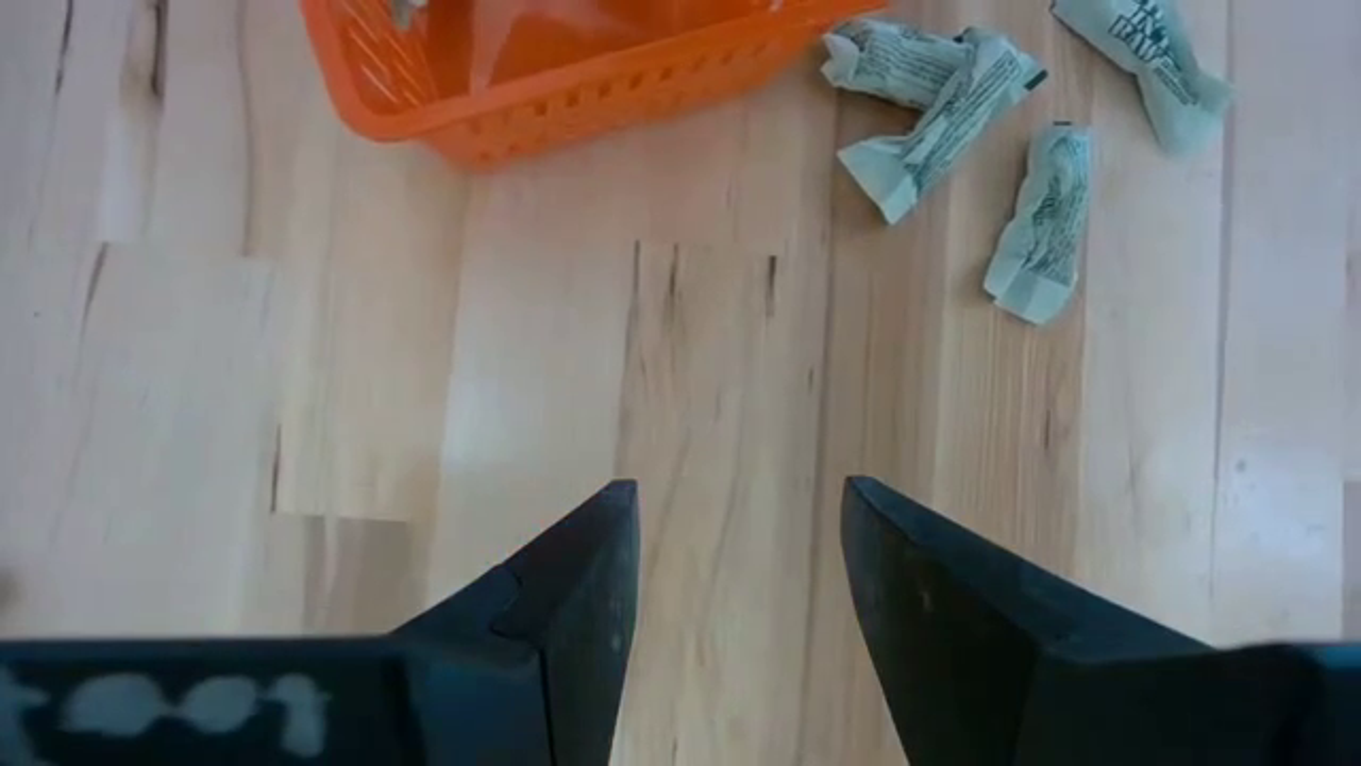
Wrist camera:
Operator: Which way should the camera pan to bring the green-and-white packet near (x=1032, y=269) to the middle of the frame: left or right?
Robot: right
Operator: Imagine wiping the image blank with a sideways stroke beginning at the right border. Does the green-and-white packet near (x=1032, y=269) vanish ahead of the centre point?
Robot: yes
